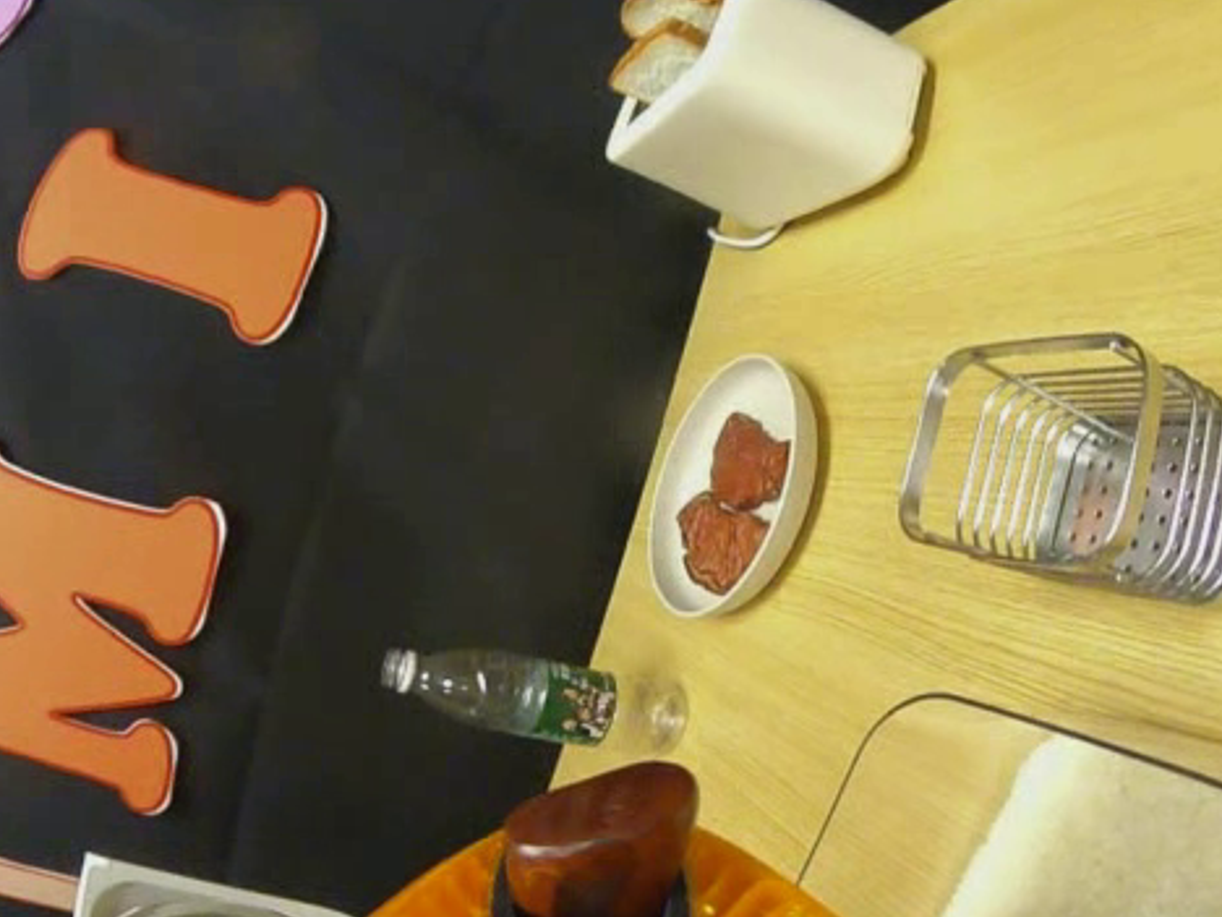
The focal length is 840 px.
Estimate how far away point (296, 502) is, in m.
0.730
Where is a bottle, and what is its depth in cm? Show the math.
Position in the image: (541, 698)
Endpoints: (385, 667), (616, 713)
Size in pixels = sqrt((616 - 385)^2 + (713 - 667)^2) = 236 px
Actual size ≈ 15.8 cm
Depth = focal length * actual size / size in pixels = 840 * 15.8 / 236 = 56.2 cm
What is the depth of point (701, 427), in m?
0.657
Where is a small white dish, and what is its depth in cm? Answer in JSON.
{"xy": [750, 385], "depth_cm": 60.3}
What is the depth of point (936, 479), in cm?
40.6
